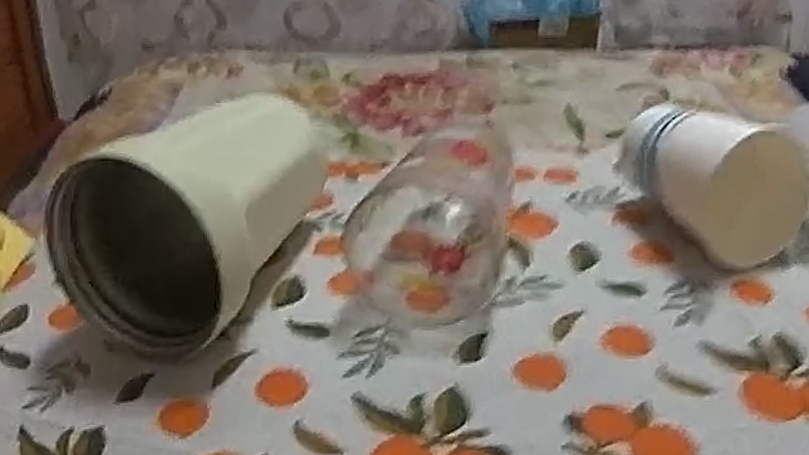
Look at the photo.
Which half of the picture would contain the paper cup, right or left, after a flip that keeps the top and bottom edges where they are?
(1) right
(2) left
2
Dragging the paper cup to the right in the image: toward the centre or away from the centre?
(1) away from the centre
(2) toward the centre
1
